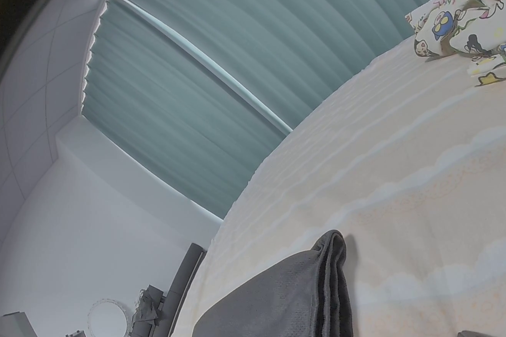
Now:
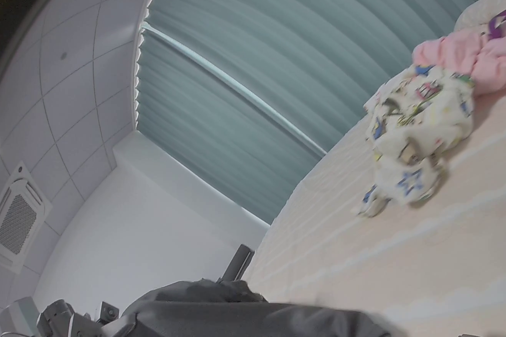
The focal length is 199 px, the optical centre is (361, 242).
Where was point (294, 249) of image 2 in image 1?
[297, 190]
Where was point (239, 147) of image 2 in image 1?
[194, 128]
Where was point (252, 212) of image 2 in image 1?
[205, 208]
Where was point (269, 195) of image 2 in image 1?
[222, 185]
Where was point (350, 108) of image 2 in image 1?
[327, 83]
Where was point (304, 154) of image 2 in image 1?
[267, 133]
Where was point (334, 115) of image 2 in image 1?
[307, 91]
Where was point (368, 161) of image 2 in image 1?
[412, 76]
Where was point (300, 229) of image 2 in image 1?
[297, 174]
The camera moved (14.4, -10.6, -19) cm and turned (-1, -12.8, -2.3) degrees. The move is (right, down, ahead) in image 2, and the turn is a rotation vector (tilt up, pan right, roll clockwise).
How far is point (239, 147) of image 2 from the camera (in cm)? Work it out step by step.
Match in image 1: (194, 128)
Lens distortion: too large to triangulate
Depth ≈ 175.3 cm
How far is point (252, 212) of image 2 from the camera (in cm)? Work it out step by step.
Match in image 1: (205, 208)
Lens distortion: too large to triangulate
Depth ≈ 258.3 cm
